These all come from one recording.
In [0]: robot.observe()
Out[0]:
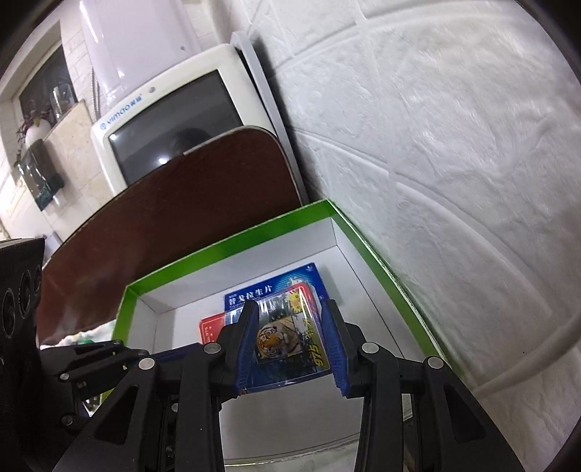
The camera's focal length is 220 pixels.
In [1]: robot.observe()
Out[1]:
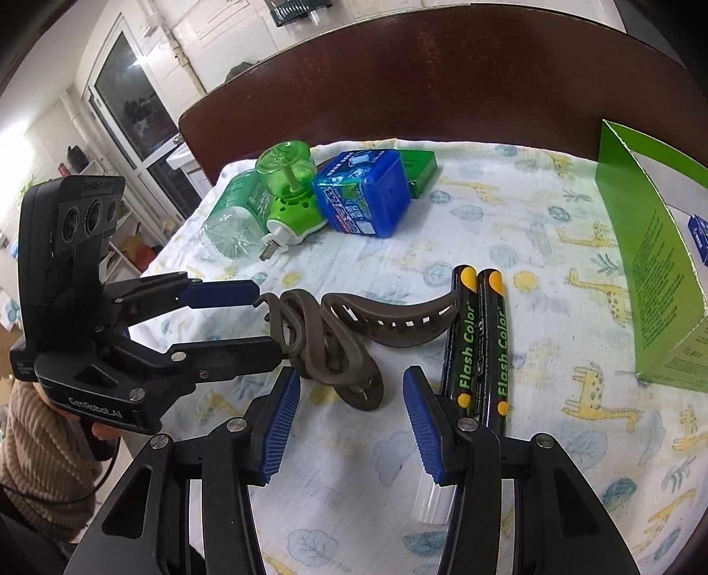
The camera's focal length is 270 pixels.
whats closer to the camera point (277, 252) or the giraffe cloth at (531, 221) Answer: The giraffe cloth at (531, 221).
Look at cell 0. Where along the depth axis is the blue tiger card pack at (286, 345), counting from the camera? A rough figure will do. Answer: 12 centimeters.
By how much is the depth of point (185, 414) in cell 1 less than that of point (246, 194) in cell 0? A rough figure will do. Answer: 6 centimeters.
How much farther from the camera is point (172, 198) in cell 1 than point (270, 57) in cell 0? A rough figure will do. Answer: 151 centimeters.
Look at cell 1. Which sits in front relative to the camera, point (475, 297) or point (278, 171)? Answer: Point (475, 297).
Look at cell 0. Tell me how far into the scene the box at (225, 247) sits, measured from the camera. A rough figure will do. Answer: 24 centimeters.
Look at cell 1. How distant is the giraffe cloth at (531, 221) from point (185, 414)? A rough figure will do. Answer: 30 centimeters.
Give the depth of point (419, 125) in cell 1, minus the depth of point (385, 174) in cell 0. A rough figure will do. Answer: 12 centimeters.
